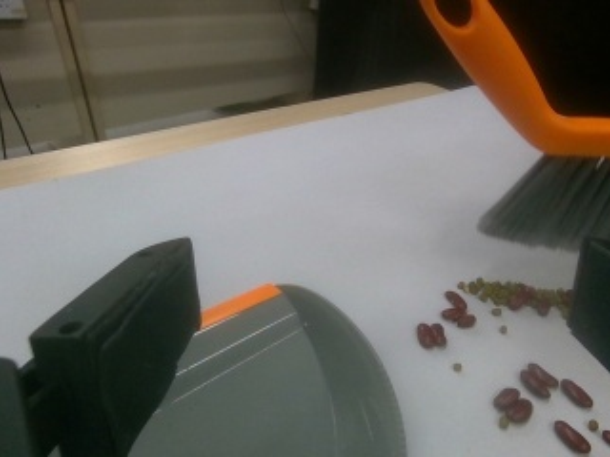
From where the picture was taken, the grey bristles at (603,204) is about 23 centimeters away.
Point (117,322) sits 7 centimeters from the camera.
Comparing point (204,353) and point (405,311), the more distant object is point (405,311).
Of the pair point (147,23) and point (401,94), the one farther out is point (147,23).
